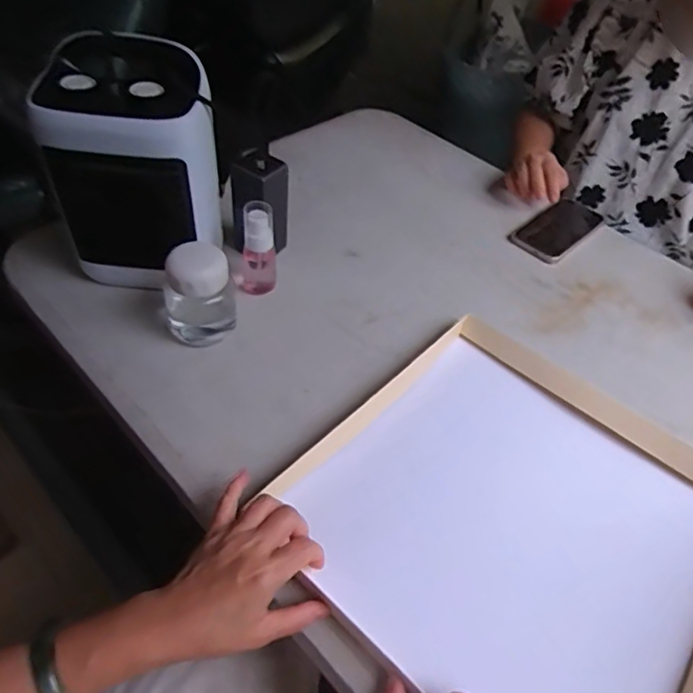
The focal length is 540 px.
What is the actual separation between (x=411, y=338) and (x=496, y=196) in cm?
39.2

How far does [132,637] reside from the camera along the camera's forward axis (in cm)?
37.4

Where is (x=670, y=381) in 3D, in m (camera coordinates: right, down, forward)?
(0.389, 0.042, 0.652)

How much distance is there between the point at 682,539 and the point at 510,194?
23.28 inches

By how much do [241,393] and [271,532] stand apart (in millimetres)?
196

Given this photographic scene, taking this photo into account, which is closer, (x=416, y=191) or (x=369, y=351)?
(x=369, y=351)

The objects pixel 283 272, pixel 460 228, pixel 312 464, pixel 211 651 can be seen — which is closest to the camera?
pixel 211 651

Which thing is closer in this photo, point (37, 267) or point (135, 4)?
point (37, 267)

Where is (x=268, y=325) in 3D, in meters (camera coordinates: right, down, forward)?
(-0.095, -0.025, 0.657)

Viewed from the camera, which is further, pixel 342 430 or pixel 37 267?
pixel 37 267

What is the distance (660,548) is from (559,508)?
3.66 inches

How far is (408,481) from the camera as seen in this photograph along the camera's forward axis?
21.28 inches

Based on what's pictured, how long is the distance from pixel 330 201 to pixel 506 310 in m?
0.337

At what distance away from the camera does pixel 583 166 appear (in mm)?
956

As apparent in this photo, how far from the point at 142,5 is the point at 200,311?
87.2cm

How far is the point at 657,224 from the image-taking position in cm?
94.6

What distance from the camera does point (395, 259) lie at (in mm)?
763

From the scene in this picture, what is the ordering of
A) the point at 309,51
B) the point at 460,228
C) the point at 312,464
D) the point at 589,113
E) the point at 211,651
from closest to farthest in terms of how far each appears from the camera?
the point at 211,651, the point at 312,464, the point at 460,228, the point at 589,113, the point at 309,51

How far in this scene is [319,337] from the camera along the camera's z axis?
25.56 inches

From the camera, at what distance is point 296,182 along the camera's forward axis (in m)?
0.874

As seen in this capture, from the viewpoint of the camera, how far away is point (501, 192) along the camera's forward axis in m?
0.911

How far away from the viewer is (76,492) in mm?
1452

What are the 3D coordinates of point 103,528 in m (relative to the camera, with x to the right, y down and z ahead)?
(-0.659, 0.493, 1.473)
